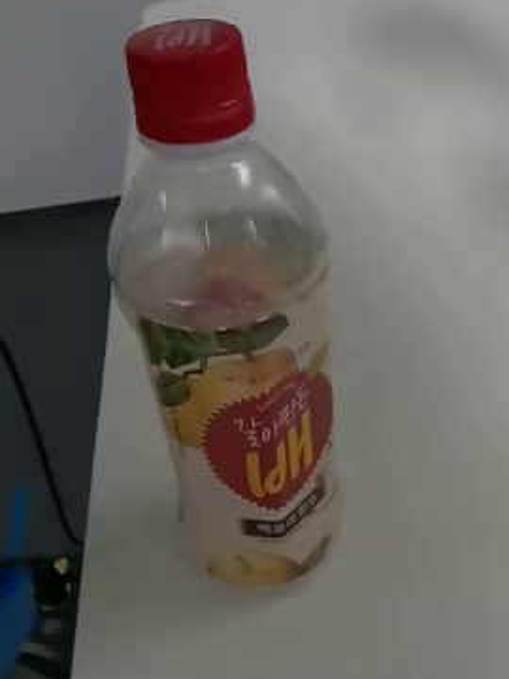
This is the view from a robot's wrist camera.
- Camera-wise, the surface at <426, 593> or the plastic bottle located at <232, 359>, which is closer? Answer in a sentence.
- Out of the surface at <426, 593> and the plastic bottle located at <232, 359>, closest to the camera is the plastic bottle located at <232, 359>.
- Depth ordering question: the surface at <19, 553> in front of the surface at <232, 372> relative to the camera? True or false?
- false
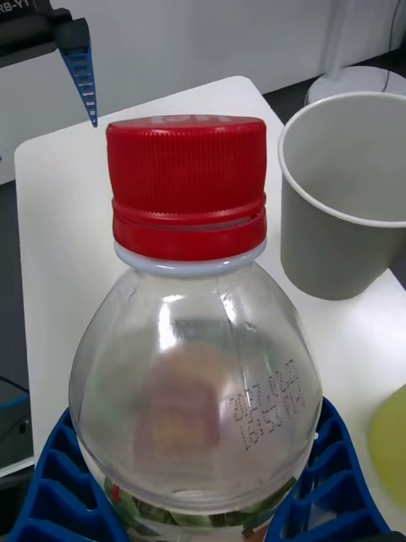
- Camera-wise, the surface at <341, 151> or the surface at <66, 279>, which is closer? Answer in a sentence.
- Out of the surface at <341, 151> and the surface at <66, 279>, closest to the camera is the surface at <341, 151>.
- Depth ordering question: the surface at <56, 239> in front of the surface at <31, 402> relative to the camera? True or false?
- false
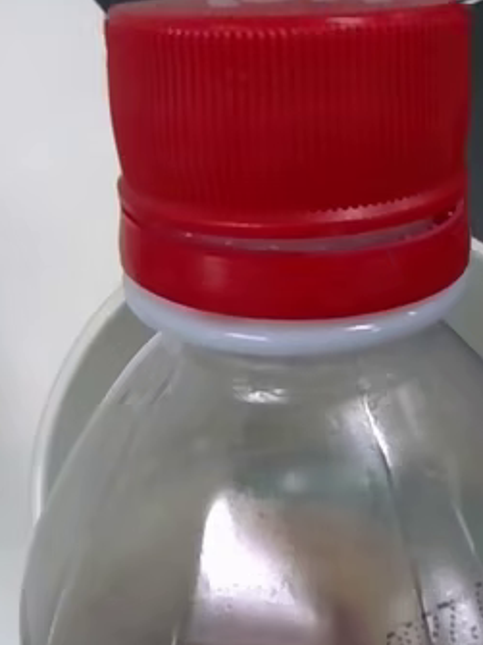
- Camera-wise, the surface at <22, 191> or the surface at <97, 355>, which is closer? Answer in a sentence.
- Out of the surface at <22, 191> and the surface at <97, 355>, closest to the camera is the surface at <97, 355>.
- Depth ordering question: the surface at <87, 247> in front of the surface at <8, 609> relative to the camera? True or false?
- false
